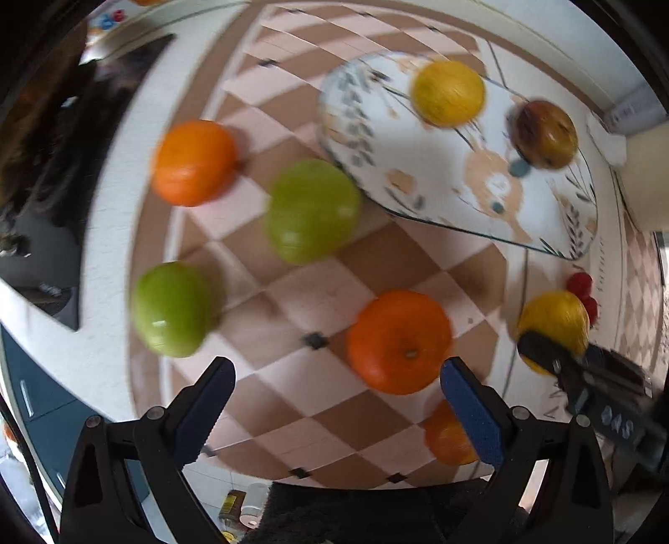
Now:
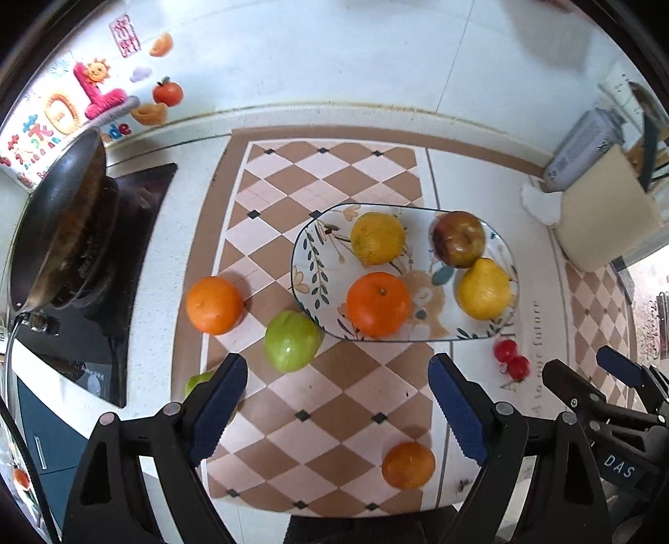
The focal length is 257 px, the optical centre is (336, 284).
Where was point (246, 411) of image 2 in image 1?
[229, 330]
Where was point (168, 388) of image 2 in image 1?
[125, 295]
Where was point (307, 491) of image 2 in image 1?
[312, 456]
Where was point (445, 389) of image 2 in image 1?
on the gripper
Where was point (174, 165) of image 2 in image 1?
[172, 36]
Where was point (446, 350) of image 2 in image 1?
[521, 267]
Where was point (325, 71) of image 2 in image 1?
out of view
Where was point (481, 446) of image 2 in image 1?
on the gripper
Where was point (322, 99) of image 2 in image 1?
out of view
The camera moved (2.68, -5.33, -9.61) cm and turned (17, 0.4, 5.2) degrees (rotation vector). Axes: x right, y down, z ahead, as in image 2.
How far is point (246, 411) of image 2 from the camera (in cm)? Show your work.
In image 1: (229, 330)
Lens distortion: too large to triangulate
Depth by eye ≈ 24.8 cm
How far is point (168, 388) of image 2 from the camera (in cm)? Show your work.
In image 1: (125, 295)
Lens distortion: too large to triangulate
Depth by eye ≈ 25.0 cm
